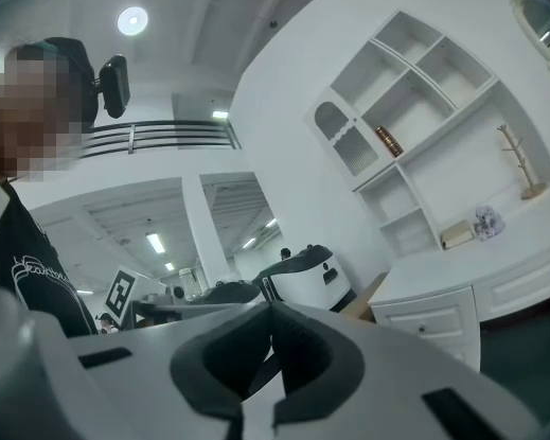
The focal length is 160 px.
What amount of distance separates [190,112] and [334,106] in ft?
11.948

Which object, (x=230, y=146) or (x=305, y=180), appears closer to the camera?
(x=305, y=180)

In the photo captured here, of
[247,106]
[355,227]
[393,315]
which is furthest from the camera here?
[247,106]

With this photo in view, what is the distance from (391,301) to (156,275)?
21.262ft

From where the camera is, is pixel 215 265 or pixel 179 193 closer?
pixel 215 265

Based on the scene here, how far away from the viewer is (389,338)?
54 millimetres

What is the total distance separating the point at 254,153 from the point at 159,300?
7.432 ft

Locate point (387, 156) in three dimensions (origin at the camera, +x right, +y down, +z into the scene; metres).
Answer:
(0.576, -0.329, 0.697)

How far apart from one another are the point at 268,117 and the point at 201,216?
4.700 feet

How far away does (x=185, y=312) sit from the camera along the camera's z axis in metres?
0.136

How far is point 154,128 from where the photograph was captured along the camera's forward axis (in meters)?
1.996

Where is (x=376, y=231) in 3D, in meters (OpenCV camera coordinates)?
(0.586, 0.064, 0.832)

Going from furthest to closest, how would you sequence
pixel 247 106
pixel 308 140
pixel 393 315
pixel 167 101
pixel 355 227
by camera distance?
1. pixel 167 101
2. pixel 247 106
3. pixel 308 140
4. pixel 355 227
5. pixel 393 315

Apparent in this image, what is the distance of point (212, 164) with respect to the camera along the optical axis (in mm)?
1960

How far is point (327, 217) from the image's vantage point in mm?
1412

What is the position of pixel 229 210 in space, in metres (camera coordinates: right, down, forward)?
(-1.003, -0.213, 3.437)

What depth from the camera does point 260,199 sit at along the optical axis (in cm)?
361.0

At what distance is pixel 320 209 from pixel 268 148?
103.0 cm

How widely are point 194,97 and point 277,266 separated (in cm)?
393.6

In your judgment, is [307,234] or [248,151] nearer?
[307,234]

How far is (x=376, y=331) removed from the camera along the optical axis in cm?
6.1

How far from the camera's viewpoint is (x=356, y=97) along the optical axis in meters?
0.915

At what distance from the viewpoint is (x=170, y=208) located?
95.34 inches
